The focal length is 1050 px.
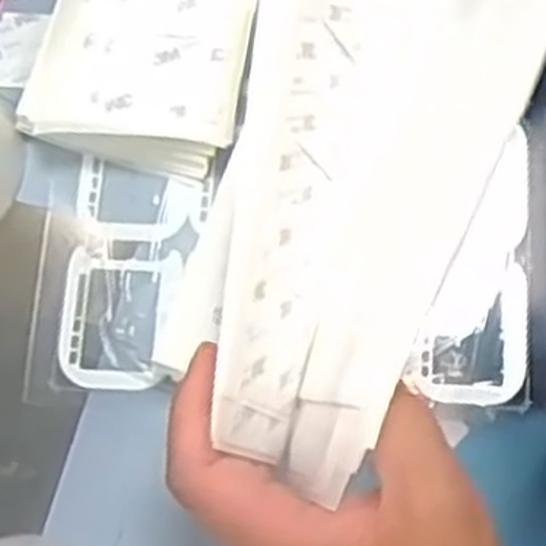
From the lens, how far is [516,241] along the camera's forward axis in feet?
1.551

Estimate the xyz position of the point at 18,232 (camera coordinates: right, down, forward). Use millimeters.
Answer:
(-116, -19, 495)

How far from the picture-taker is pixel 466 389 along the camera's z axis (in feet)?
1.529

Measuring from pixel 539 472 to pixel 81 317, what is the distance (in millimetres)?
650

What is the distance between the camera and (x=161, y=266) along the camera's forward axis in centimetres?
48.8

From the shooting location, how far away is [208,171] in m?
0.484

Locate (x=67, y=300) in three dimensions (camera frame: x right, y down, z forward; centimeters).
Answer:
(-9.2, 1.2, 48.7)

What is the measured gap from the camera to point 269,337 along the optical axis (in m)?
0.377

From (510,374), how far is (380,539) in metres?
0.153

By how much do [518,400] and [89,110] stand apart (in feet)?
0.747

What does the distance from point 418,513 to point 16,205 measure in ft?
0.840

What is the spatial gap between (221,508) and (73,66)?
22.5 cm

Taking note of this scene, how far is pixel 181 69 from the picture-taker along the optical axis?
467 mm

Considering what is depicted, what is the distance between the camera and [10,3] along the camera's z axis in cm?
51.7

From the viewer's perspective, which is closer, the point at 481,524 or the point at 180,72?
the point at 481,524

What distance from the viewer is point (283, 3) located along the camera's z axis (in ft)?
1.291

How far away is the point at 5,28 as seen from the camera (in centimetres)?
51.4

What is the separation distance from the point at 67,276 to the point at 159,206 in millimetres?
52

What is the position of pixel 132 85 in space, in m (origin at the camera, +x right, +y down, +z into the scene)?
(-0.062, -0.083, 0.466)

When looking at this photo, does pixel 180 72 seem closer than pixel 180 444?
No
